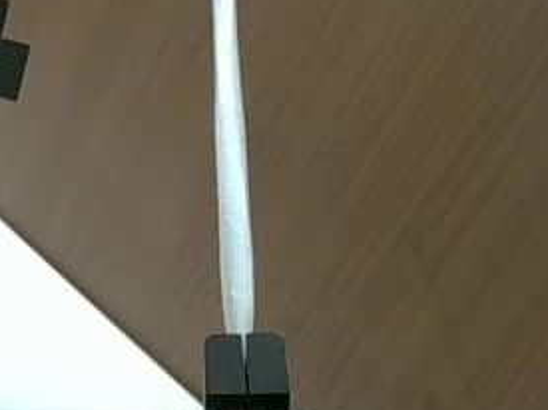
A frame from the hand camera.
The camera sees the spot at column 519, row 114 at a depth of 39.0 centimetres.
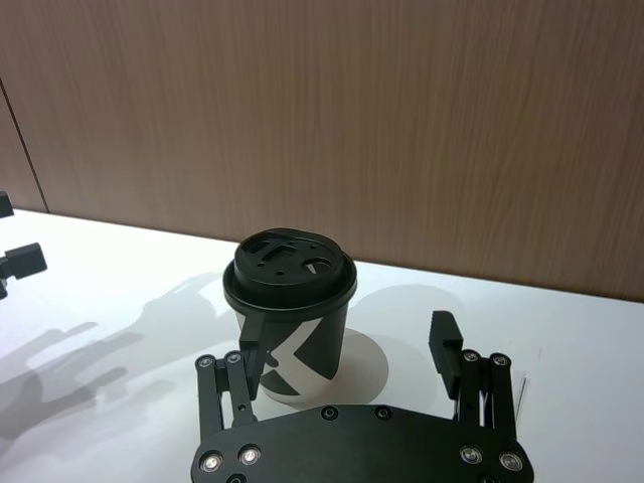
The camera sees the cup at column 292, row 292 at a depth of 23.5 centimetres.
